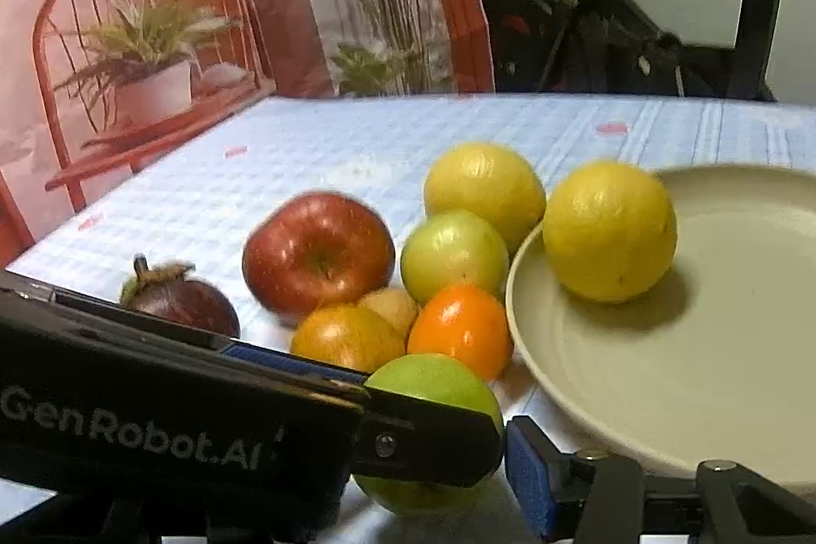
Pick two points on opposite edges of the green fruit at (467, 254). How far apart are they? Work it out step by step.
Physical span ≈ 4.4 cm
Opposite edges: (401, 259), (507, 252)
Span in pixels = √((507 − 401)² + (259 − 252)²) = 106 px
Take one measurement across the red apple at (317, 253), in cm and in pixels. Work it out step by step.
Physical span ≈ 6.5 cm
Opposite edges: (250, 290), (380, 219)
Span in pixels = √((380 − 250)² + (290 − 219)²) = 148 px
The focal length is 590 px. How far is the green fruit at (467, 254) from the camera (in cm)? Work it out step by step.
Depth = focal length × physical span / span in pixels = 590 × 4.4 / 106 = 24.5 cm
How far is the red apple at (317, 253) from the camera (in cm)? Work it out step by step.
Depth = focal length × physical span / span in pixels = 590 × 6.5 / 148 = 25.9 cm
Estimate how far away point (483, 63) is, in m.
1.252
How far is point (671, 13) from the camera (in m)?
1.199
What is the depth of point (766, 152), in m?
0.331
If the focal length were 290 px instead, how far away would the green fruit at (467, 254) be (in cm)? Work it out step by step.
Depth = focal length × physical span / span in pixels = 290 × 4.4 / 106 = 12.0 cm
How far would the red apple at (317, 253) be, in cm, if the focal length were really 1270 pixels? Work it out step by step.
Depth = focal length × physical span / span in pixels = 1270 × 6.5 / 148 = 55.8 cm
